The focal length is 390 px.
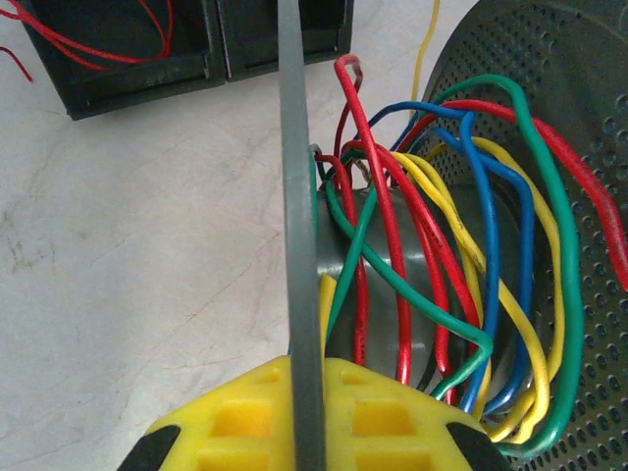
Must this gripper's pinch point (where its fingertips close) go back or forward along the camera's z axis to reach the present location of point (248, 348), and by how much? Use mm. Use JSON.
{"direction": "forward", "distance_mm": 223}

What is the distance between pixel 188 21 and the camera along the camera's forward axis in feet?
1.039

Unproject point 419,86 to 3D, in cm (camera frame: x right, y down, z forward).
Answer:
(11.8, -16.0, 40.9)

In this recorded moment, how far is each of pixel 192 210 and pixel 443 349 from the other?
10.13 inches

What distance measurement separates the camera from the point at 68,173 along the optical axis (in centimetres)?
29.5

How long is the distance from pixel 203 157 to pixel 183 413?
0.287 meters

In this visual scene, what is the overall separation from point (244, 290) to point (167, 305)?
0.203 feet

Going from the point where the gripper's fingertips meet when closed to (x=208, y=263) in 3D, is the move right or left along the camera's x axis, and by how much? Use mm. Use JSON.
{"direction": "left", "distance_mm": 83}

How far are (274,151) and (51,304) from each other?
213mm

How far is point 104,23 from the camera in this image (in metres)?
0.318

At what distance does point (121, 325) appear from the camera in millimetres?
290

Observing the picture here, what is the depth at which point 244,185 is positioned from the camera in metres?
0.336

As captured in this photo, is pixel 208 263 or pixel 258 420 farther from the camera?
pixel 208 263

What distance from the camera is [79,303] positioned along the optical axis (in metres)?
0.284

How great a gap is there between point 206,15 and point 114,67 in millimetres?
77

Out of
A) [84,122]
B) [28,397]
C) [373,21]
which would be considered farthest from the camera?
[373,21]

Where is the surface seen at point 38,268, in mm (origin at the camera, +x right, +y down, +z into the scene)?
(-198, 23, 279)

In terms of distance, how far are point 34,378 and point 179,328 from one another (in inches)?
3.98

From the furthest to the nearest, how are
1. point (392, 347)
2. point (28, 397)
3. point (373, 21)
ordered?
point (373, 21) > point (28, 397) > point (392, 347)

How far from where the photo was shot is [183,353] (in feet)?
0.985

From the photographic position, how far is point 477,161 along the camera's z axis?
109 mm

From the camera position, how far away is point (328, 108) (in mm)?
373

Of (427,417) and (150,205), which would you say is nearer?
(427,417)

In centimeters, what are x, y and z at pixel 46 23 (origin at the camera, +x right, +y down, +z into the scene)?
(-20.2, -16.5, 29.4)

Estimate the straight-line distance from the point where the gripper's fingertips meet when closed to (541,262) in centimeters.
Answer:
7.0

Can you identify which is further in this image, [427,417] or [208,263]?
[208,263]

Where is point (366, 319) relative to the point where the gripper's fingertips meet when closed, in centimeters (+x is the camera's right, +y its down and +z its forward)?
(1.5, -1.2, 1.3)
